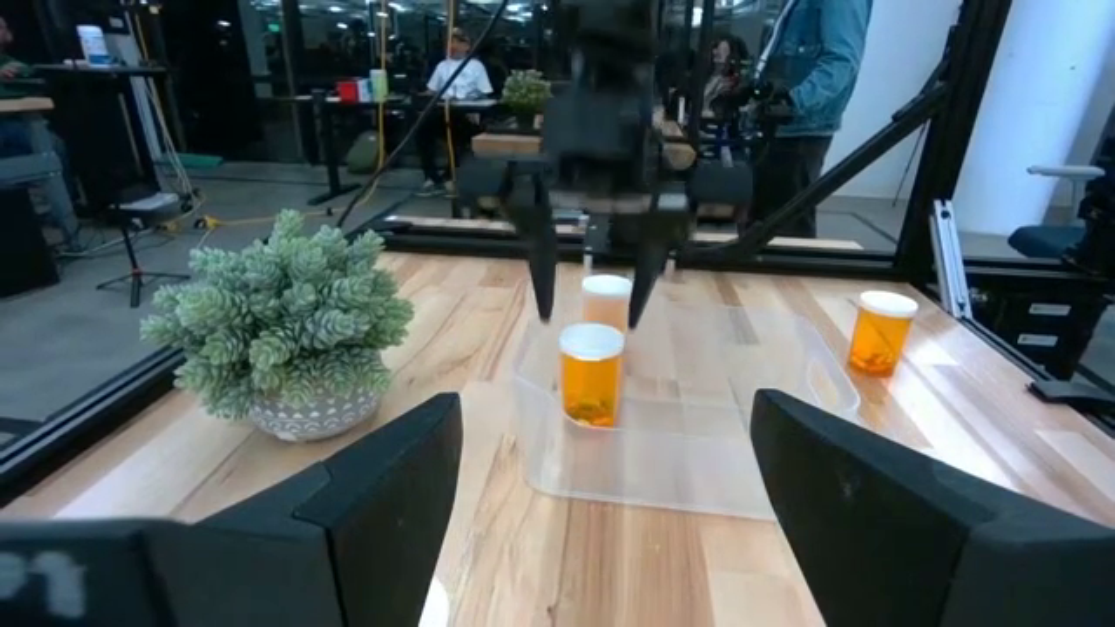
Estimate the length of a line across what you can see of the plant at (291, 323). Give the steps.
Real span ≈ 13.4 cm
Edges: (174, 284), (381, 353)
Span in the image = √((381 − 174)² + (353 − 284)²) = 218 px
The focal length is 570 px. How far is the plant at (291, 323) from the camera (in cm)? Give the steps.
Distance = focal length × real span ÷ span in the image = 570 × 13.4 ÷ 218 = 35.0 cm
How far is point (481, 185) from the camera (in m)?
0.354
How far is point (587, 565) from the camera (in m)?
0.309
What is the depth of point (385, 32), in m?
3.912
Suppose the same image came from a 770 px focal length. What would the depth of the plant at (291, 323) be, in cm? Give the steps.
Distance = focal length × real span ÷ span in the image = 770 × 13.4 ÷ 218 = 47.3 cm
